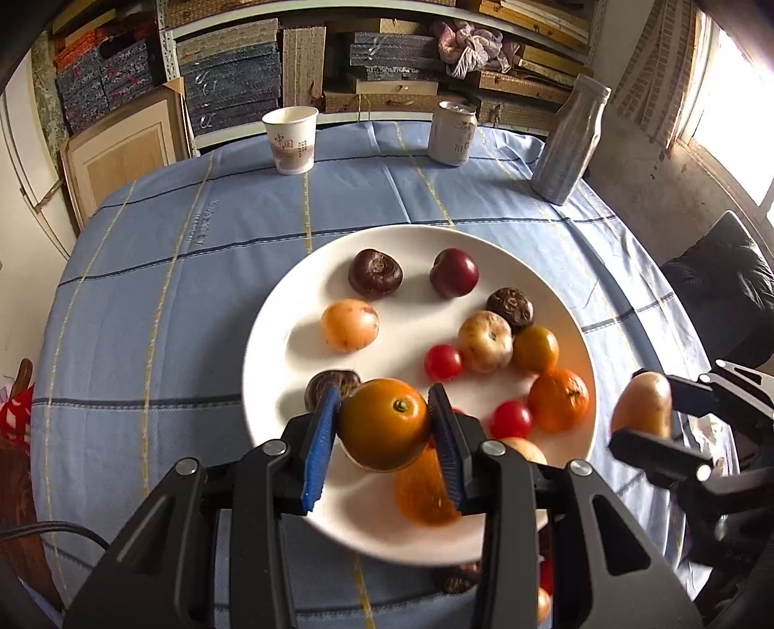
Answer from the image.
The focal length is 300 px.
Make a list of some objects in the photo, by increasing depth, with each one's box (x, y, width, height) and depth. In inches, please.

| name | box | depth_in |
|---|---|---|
| white plate | [243, 225, 353, 341] | 5.9 |
| red cherry tomato | [489, 400, 44, 39] | 6.6 |
| brown chestnut | [304, 370, 58, 42] | 7.0 |
| red cherry tomato | [424, 344, 38, 38] | 7.6 |
| brown chestnut | [486, 287, 48, 48] | 8.8 |
| brown chestnut | [348, 249, 55, 51] | 9.0 |
| white paper cup | [262, 106, 56, 69] | 11.6 |
| white beverage can | [428, 101, 49, 65] | 13.3 |

